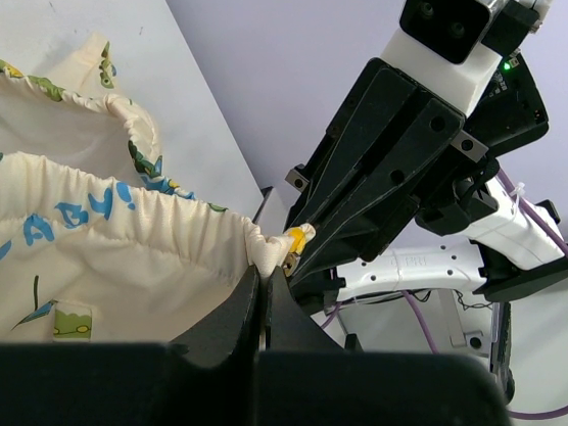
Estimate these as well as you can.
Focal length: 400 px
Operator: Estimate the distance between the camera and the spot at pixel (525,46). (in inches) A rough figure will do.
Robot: 23 in.
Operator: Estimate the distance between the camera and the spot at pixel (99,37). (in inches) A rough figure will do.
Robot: 17 in.
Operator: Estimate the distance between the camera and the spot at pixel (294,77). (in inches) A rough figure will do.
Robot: 27 in.
